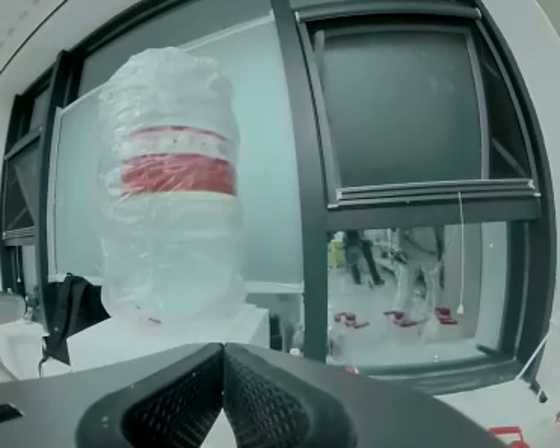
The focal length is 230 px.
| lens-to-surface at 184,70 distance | 11.1 inches |
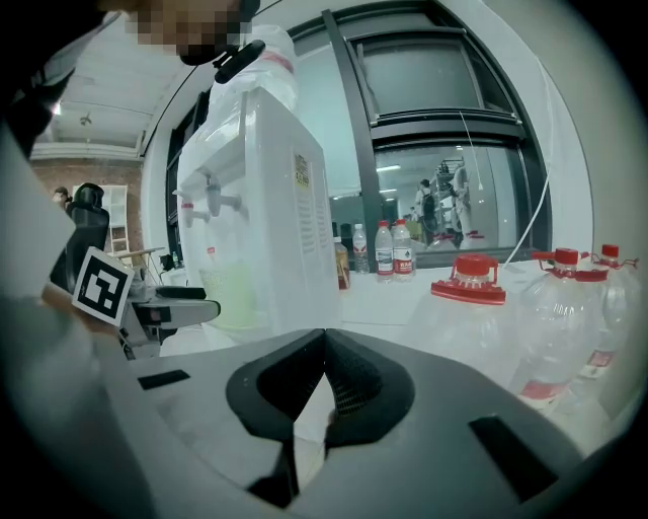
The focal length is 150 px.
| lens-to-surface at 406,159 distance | 26.9 inches |
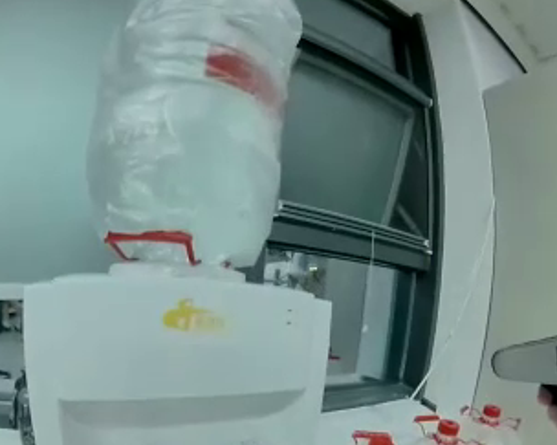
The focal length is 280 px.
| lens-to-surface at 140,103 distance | 10.9 inches |
